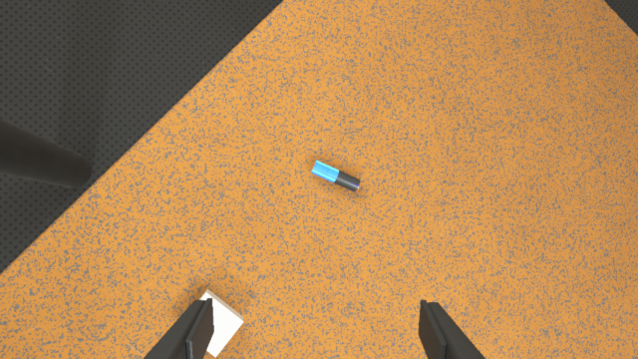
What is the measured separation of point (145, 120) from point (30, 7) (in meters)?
0.406

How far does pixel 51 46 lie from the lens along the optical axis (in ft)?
3.508

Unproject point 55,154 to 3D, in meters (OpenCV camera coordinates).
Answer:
(-0.538, -0.052, 0.841)

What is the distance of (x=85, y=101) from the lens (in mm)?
1073

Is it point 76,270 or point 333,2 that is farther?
point 333,2

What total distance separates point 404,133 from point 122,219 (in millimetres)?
296

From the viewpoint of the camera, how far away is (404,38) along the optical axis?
0.459 meters

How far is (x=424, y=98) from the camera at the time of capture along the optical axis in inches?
18.00

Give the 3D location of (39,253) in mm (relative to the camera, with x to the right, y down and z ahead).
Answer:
(-248, 66, 365)

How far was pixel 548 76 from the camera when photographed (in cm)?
49.4

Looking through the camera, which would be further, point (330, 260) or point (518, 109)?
point (518, 109)

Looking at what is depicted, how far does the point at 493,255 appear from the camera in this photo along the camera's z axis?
45.6 cm

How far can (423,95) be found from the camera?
45.7 centimetres

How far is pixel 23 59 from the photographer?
1052 mm

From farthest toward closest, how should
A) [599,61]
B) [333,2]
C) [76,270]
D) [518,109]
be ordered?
[599,61]
[518,109]
[333,2]
[76,270]

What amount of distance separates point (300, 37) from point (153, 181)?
210mm

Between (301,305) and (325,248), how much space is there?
60mm
